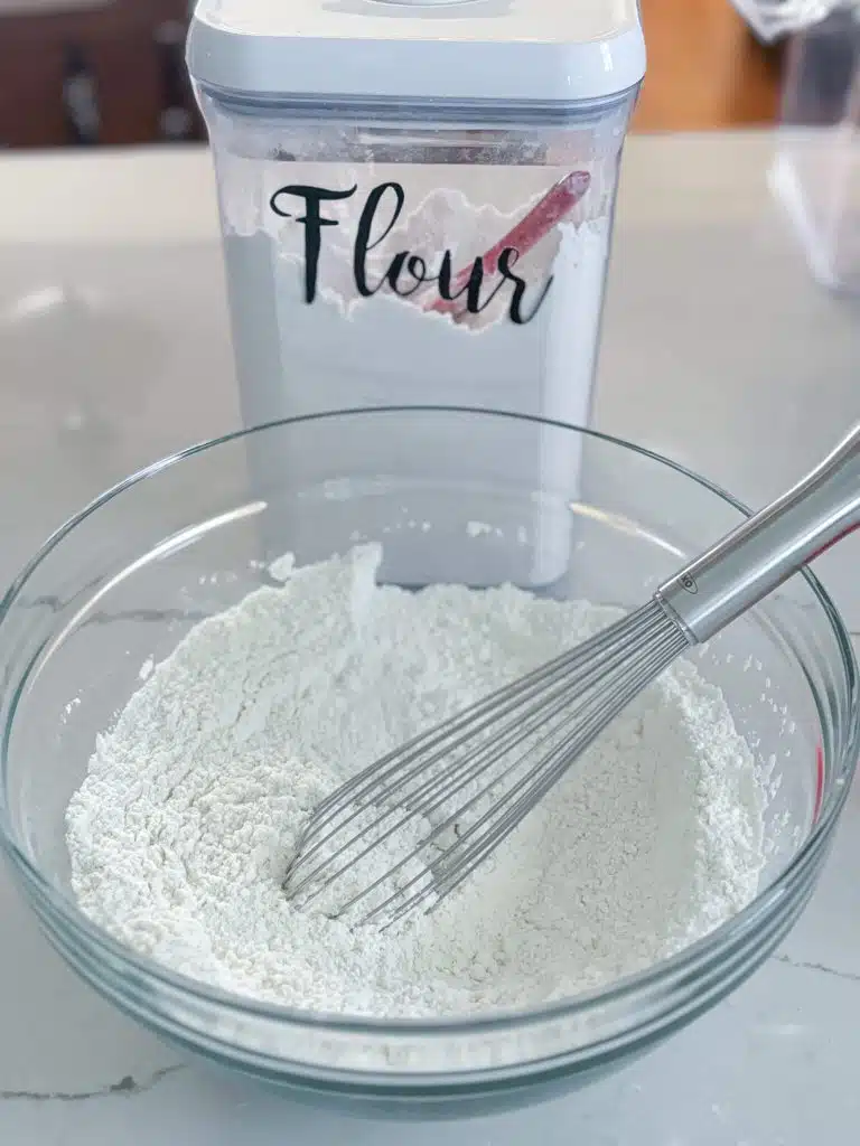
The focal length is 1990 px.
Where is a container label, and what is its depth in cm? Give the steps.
Pixel: (424, 246)
Opposite edges: (278, 233), (553, 257)
Size in the image = √((553 - 278)² + (257 - 233)²) = 276 px
True size ≈ 9.8 cm
Distance from the camera = focal length × true size / size in the image = 1990 × 9.8 / 276 = 70.7 cm
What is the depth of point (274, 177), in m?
0.695
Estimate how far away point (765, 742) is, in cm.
69.4
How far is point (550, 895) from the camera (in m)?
0.655
